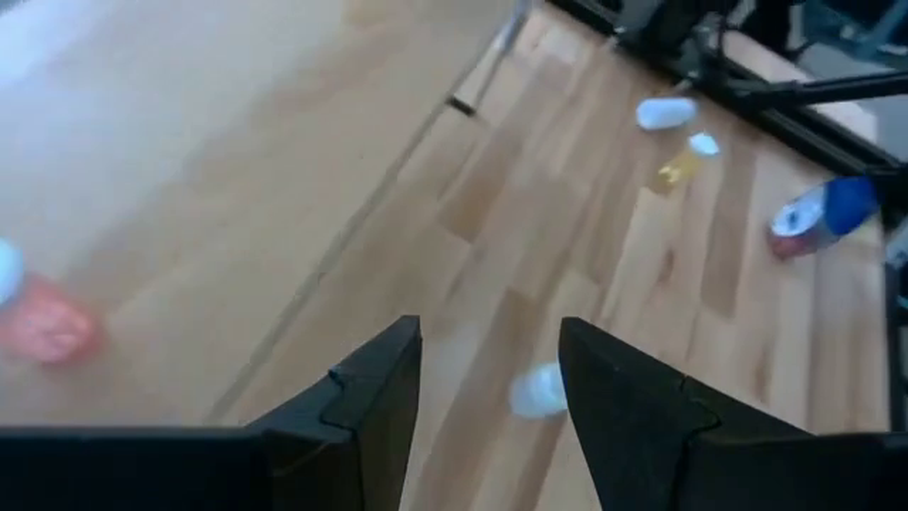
In the wrist image, what vertical offset does the white bottle @ x=539, y=391 have from the end effector's pointing axis? No need to be exact. Answer in a sentence.
To line the gripper up with the white bottle @ x=539, y=391 in its own frame, it must move 14 centimetres down.
How far forward, along the gripper's axis, is the white bottle @ x=539, y=391 from the tips of the jaws? No need to be exact. Answer in a sentence.
The along-axis distance from the fingertips to the white bottle @ x=539, y=391 works out to 17 centimetres.
Going 7.5 centimetres along the direction the fingers point: short of the pink bottle @ x=43, y=322 still? True or false?
false
which way to nudge the arm for the pink bottle @ x=43, y=322, left or right
Answer in a sentence.
Relative to my fingers, the pink bottle @ x=43, y=322 is on my left.
